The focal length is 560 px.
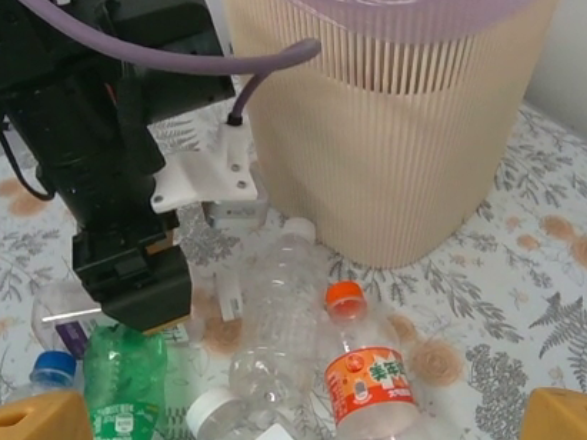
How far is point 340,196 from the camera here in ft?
1.529

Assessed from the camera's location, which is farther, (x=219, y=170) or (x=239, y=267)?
(x=239, y=267)

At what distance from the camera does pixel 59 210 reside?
59.5cm

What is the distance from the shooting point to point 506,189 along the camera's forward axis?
579mm

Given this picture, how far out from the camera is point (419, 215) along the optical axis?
0.463m

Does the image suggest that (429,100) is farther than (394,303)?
No

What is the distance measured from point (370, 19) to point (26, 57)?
18.8 cm

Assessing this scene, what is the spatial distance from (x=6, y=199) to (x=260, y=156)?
0.293 metres

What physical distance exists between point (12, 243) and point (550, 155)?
1.887 feet

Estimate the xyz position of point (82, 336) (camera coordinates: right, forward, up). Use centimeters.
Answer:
(-16.2, 43.5, -8.9)

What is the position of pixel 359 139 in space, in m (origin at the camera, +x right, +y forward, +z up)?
(0.047, 0.405, 0.058)

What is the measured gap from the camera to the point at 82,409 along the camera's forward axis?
0.093 m

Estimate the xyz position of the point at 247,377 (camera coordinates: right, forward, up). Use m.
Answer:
(-0.032, 0.395, -0.110)

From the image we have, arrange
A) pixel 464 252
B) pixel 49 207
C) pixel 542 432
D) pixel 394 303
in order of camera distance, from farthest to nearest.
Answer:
pixel 49 207 > pixel 464 252 > pixel 394 303 > pixel 542 432

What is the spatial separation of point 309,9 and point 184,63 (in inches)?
4.83

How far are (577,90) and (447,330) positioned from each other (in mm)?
384

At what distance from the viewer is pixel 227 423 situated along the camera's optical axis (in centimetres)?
39.2

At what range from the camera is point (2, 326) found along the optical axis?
19.57 inches

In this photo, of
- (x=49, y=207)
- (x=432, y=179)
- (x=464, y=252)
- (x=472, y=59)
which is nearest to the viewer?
(x=472, y=59)

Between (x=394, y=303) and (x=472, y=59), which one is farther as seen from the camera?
(x=394, y=303)

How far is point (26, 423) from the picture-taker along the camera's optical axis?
0.079 metres

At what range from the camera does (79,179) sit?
1.065 feet

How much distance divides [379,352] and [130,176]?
0.204 m
